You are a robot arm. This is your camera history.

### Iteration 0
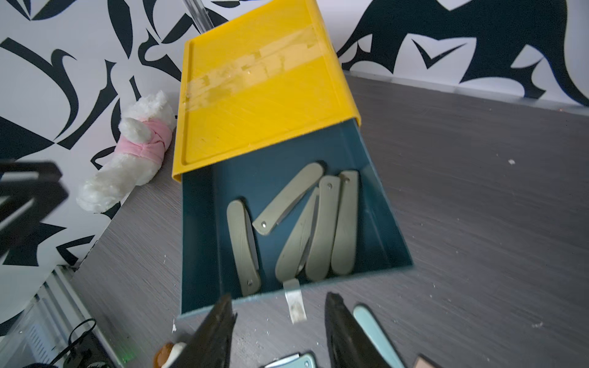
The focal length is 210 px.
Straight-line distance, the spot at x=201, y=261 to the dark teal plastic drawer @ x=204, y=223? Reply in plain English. A string stretched from the spot at x=201, y=261 to the dark teal plastic drawer @ x=204, y=223 would measure 38 mm.
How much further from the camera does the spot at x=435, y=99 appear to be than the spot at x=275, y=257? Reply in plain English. The range offset of the spot at x=435, y=99 beyond the spot at x=275, y=257 is 181 mm.
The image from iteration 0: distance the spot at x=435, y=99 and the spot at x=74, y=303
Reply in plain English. The 3D distance between the spot at x=435, y=99 and the spot at x=74, y=303 comes to 877 mm.

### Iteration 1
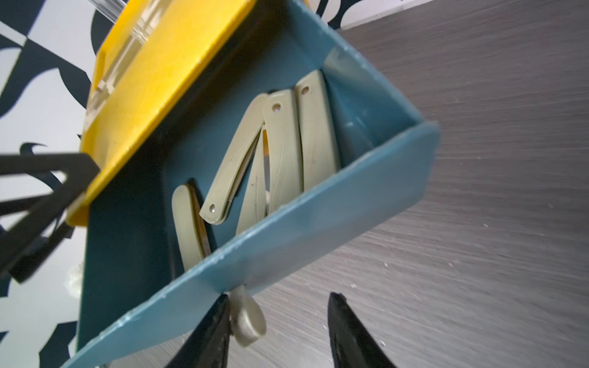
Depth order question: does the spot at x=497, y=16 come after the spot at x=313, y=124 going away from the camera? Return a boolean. True
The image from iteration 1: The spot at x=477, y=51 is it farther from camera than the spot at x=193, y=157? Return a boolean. True
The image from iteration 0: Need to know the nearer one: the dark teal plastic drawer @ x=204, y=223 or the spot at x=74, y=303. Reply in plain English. Between the dark teal plastic drawer @ x=204, y=223 and the spot at x=74, y=303, the lens is nearest to the dark teal plastic drawer @ x=204, y=223.
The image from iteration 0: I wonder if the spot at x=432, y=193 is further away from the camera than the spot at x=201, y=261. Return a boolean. True
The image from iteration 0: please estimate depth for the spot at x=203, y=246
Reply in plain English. The distance from the camera to the spot at x=203, y=246 is 218 mm.
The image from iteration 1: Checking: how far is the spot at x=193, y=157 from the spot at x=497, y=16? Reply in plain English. The 3D distance between the spot at x=193, y=157 and the spot at x=497, y=16 comes to 361 mm.
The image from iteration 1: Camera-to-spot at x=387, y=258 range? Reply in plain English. The range from the camera to the spot at x=387, y=258 is 224 mm.
